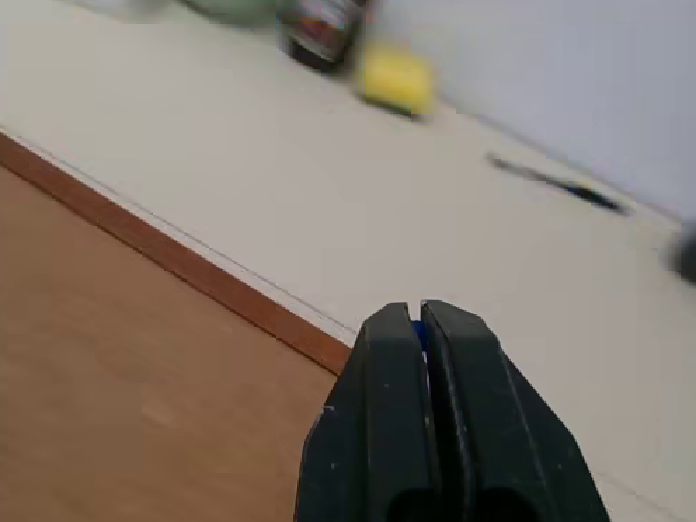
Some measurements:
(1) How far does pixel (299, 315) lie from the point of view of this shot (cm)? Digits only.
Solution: 27.7
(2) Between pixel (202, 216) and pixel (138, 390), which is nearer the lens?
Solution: pixel (138, 390)
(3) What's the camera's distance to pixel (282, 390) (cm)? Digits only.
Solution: 23.5
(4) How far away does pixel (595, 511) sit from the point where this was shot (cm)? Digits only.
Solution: 5.8
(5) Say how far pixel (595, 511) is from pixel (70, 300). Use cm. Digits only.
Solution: 23.1
